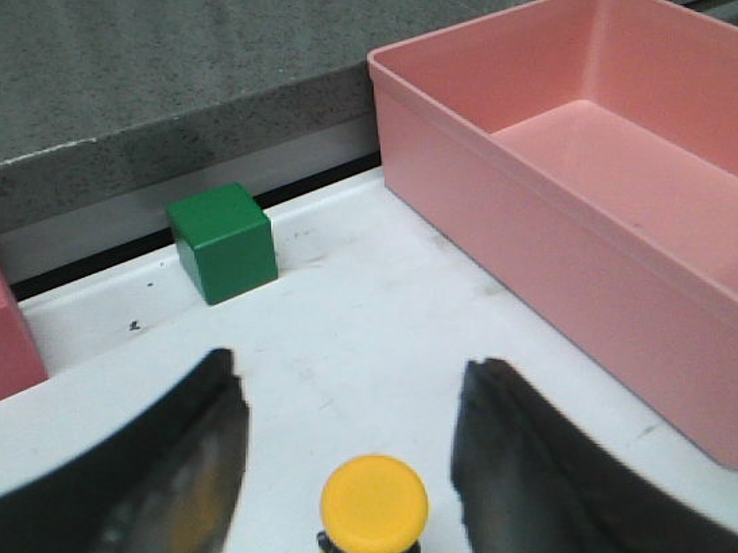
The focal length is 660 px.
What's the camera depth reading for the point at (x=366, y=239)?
44.6 cm.
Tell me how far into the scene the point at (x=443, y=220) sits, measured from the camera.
43.3 cm.
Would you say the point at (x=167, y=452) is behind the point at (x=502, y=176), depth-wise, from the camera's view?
No.
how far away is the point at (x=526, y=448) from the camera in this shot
9.0 cm.
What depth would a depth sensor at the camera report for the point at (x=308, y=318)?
39.6 cm.
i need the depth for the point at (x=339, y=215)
46.7 cm.
